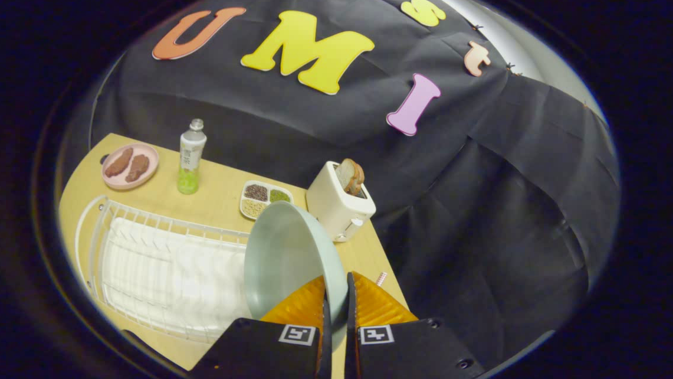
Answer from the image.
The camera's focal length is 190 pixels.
**Question:** Which is the far one, the boxy cream toaster at pixel (x=337, y=207) or the spot at pixel (x=315, y=297)? Return JSON.
**Answer:** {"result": "boxy cream toaster at pixel (x=337, y=207)"}

**Question:** If I'm looking through this camera, how far away is the spot at pixel (x=445, y=254)? In centimeters, please. No need to be exact. Return JSON.
**Answer:** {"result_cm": 74}

**Question:** Which of the spot at pixel (x=203, y=115) and the spot at pixel (x=354, y=323) is the camera farther from? Return JSON.
**Answer:** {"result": "spot at pixel (x=203, y=115)"}

